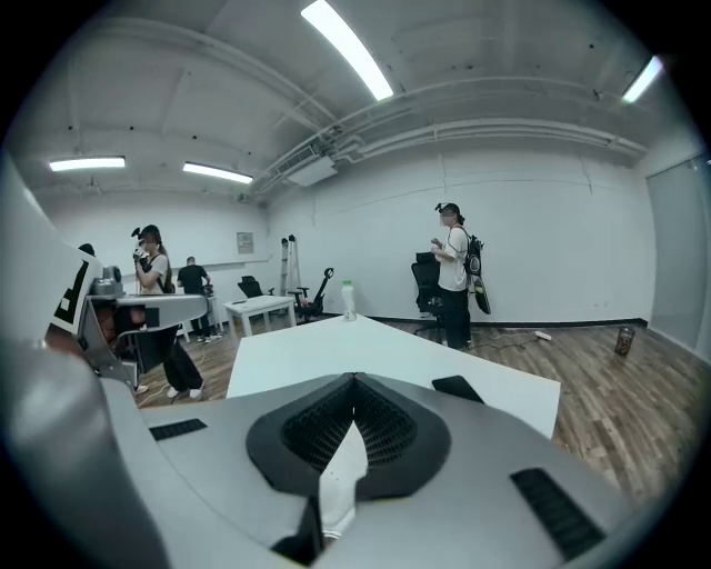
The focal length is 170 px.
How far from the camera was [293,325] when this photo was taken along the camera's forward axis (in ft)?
5.810

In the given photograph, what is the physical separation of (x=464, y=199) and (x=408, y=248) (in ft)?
3.733

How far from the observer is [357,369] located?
1.411ft

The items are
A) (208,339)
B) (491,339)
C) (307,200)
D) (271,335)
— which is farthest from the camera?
(307,200)

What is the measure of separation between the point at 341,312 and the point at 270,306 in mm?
2008

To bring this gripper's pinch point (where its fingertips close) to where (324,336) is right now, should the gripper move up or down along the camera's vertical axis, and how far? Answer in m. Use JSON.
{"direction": "down", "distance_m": 0.145}

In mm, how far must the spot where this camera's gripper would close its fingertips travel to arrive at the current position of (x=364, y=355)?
426

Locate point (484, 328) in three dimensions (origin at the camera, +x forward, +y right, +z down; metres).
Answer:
(2.111, 1.921, 0.609)

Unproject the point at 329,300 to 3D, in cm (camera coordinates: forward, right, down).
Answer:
(351.1, -57.0, 27.6)

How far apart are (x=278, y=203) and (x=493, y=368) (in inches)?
193.75

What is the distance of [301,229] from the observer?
3.607m

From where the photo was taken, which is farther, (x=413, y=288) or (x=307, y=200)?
(x=307, y=200)

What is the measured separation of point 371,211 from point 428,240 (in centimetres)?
109.4

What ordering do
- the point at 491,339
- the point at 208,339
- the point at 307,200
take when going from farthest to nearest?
the point at 307,200
the point at 208,339
the point at 491,339

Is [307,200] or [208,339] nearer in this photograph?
[208,339]

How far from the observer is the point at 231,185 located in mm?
2836

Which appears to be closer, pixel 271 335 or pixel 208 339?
pixel 271 335

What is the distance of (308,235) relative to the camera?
3527 mm

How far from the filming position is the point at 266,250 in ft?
13.584

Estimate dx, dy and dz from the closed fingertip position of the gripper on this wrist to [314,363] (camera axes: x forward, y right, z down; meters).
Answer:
(0.362, -0.117, 0.175)

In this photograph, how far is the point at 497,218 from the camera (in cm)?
184.6

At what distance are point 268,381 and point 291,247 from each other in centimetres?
369.9

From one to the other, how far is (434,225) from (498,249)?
988 mm

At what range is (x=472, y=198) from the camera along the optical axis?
6.456ft

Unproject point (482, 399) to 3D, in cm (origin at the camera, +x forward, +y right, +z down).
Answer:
(24.9, 25.1, 22.3)

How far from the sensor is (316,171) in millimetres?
2614

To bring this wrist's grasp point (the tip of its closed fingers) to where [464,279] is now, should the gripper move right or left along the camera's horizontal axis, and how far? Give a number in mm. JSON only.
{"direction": "right", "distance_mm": 1086}
